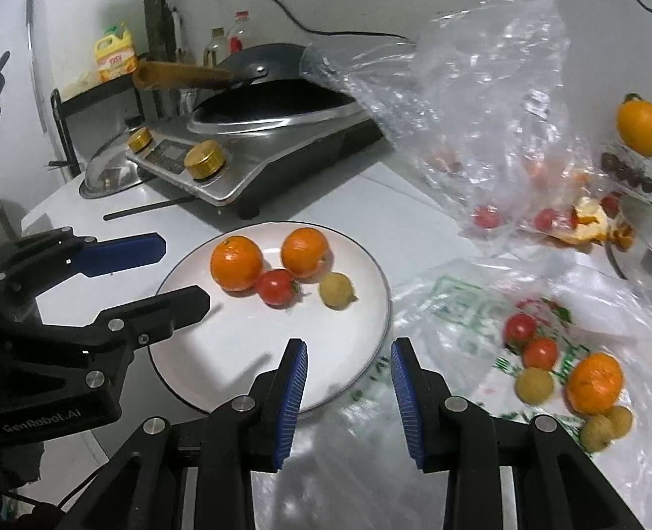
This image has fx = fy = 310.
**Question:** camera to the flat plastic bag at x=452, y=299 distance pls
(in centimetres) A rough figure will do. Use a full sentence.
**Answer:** From the viewpoint of this photo, the flat plastic bag at x=452, y=299 is 22 cm away.

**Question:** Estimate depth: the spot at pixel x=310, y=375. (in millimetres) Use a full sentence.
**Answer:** The distance from the camera to the spot at pixel x=310, y=375 is 185 mm.

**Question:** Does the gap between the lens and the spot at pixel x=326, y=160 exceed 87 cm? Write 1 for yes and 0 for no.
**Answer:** 0

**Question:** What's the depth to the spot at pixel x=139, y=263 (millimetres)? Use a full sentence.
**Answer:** The distance from the camera to the spot at pixel x=139, y=263 is 155 mm.

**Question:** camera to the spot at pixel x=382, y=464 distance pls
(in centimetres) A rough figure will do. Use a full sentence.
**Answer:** The range from the camera to the spot at pixel x=382, y=464 is 15 cm.

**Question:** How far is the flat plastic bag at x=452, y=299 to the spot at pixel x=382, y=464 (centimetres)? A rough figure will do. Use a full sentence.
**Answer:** The vector from the flat plastic bag at x=452, y=299 to the spot at pixel x=382, y=464 has a length of 13 cm.

